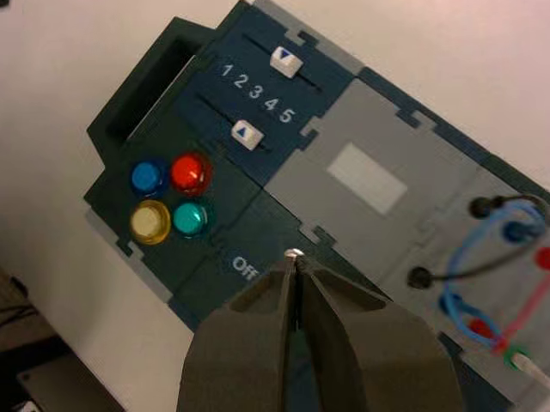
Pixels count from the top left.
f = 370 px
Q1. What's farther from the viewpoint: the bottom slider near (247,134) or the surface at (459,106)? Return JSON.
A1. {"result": "surface at (459,106)"}

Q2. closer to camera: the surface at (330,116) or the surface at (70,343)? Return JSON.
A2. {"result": "surface at (330,116)"}

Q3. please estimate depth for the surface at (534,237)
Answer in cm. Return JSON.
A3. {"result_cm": 21.0}

